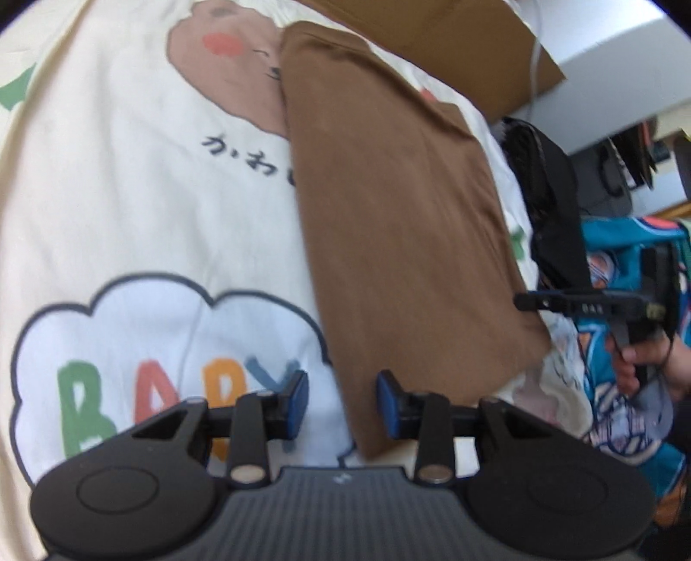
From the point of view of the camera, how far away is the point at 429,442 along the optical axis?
0.07 meters

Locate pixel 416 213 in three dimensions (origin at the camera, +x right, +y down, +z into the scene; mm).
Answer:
(58, -71, 236)

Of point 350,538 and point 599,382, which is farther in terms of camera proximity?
point 599,382

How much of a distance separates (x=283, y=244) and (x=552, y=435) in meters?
0.16

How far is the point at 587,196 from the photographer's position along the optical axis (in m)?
0.73

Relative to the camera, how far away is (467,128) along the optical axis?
33.2 centimetres

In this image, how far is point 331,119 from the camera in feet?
0.68

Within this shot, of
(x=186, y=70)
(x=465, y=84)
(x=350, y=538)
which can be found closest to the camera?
(x=350, y=538)

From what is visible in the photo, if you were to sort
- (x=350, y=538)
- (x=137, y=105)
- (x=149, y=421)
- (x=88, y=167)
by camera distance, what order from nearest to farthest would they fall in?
(x=350, y=538) → (x=149, y=421) → (x=88, y=167) → (x=137, y=105)

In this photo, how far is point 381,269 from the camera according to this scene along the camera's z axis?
0.20 metres

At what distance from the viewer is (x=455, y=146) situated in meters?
0.31

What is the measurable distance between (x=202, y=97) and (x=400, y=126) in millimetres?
170

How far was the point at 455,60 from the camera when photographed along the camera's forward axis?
40.3cm

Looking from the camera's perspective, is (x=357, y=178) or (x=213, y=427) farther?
(x=357, y=178)

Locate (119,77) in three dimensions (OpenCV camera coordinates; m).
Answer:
(-0.150, -0.154, 0.134)

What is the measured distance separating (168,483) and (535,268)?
476 millimetres

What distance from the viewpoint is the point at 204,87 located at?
16.8 cm

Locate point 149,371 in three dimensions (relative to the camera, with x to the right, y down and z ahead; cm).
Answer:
(-8.4, 2.9, 12.1)

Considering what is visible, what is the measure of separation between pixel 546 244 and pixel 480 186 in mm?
180

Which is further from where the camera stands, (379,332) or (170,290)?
(379,332)

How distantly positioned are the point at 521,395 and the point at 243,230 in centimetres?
32.8

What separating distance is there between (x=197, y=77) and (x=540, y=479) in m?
0.27

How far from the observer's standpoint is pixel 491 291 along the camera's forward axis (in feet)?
0.93
